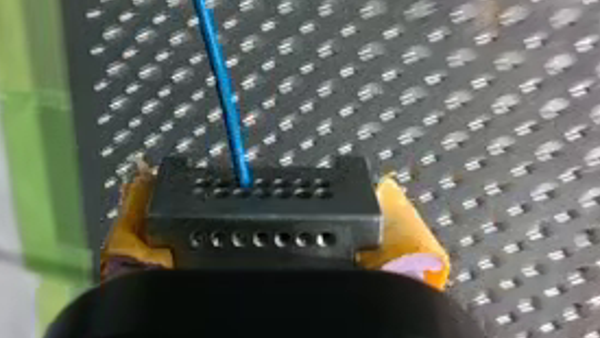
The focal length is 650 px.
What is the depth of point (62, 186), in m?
0.399
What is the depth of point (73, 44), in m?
0.364
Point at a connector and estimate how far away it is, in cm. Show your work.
Location: (262, 203)
Endpoints: (147, 211), (378, 211)
Span in pixels = 378 - 147 = 231 px
Physical span ≈ 4.0 cm
Depth = focal length × physical span / span in pixels = 650 × 4.0 / 231 = 11.3 cm
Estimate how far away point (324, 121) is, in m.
0.327
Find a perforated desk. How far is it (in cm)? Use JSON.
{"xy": [550, 86], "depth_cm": 28.6}
